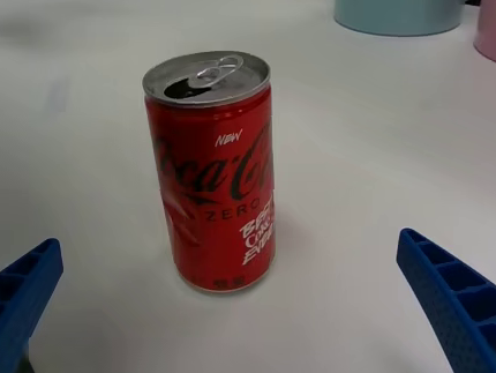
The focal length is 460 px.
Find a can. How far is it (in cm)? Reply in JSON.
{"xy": [211, 132], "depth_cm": 16.7}
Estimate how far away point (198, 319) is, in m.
0.20
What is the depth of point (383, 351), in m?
0.18
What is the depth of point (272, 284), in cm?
21.6
